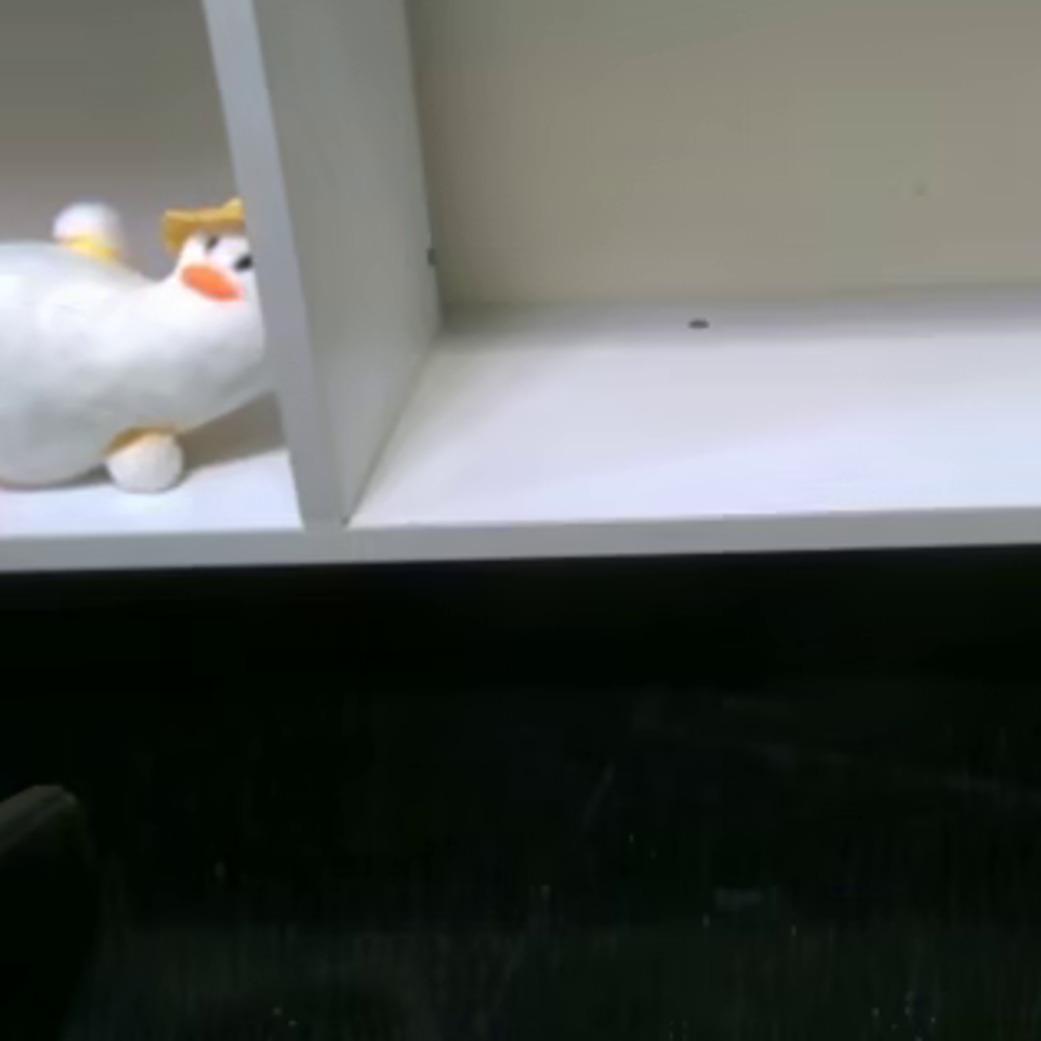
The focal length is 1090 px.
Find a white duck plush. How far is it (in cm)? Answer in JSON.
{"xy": [87, 359], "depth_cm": 32.4}
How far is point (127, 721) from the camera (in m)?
0.397
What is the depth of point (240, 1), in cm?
26.7
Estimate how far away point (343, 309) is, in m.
0.326
